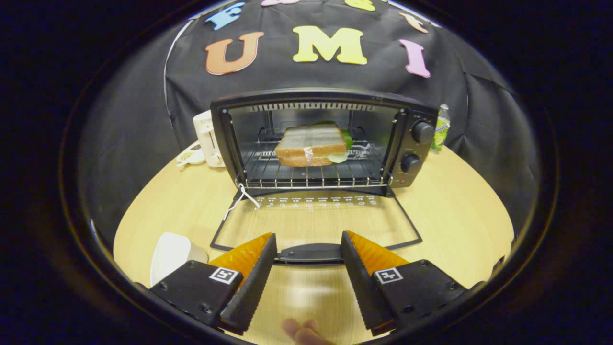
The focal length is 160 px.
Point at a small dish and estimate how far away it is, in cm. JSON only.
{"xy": [190, 156], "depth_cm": 39.3}
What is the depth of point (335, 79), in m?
0.537
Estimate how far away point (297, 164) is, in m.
0.216
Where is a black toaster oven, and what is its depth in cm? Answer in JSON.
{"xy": [407, 119], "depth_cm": 17.2}
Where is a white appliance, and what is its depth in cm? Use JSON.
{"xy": [206, 139], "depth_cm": 28.1}
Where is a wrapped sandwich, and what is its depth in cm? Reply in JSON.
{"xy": [310, 144], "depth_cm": 21.3}
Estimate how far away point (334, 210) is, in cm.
24.0
